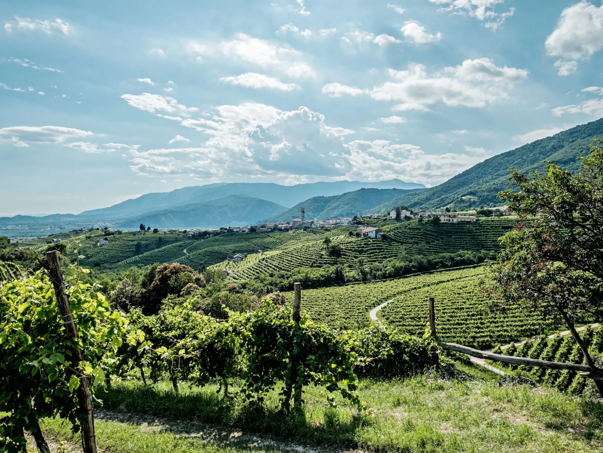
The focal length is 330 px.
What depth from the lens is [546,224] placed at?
8.60 m

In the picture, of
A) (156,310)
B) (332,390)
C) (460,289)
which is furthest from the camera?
(460,289)

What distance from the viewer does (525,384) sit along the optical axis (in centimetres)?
774

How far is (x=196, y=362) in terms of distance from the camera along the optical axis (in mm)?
8571

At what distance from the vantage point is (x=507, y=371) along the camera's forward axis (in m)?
20.8

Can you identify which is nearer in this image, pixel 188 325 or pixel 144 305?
pixel 188 325

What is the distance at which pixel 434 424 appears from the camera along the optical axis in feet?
19.6

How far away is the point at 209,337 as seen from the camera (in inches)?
332

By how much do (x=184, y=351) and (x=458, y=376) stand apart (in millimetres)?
7715

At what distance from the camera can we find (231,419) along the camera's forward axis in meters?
6.71

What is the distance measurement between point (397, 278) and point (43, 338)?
7409 centimetres

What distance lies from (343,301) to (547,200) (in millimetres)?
49019

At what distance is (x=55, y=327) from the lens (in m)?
4.20

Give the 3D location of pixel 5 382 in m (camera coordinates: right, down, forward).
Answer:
(-3.95, 2.09, 4.43)

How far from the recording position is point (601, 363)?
32.0 feet

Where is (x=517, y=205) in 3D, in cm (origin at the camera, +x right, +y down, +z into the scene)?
(629, -60, 950)

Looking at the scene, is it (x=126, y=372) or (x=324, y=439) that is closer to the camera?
(x=324, y=439)

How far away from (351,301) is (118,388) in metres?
49.2

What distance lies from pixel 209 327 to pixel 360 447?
4865 mm

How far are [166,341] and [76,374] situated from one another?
5734 mm

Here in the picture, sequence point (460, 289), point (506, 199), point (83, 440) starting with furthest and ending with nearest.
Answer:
1. point (460, 289)
2. point (506, 199)
3. point (83, 440)

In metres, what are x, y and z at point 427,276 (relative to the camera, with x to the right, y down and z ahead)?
(26.42, 10.64, 68.88)

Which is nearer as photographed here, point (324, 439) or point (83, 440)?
point (83, 440)
